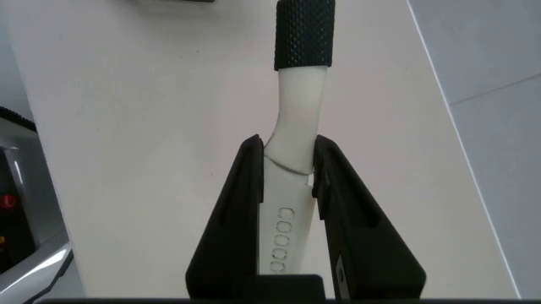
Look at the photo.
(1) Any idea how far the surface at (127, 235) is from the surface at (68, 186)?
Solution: 6.1 cm
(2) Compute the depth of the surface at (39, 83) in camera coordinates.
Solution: 22.1 cm
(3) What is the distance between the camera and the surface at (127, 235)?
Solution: 22.8 cm
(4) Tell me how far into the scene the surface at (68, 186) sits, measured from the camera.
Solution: 21.8 cm
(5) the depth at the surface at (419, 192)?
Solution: 36.5 cm
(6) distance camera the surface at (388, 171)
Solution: 34.8 cm
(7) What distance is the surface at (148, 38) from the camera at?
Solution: 25.8 cm
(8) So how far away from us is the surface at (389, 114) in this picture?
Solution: 36.4 cm
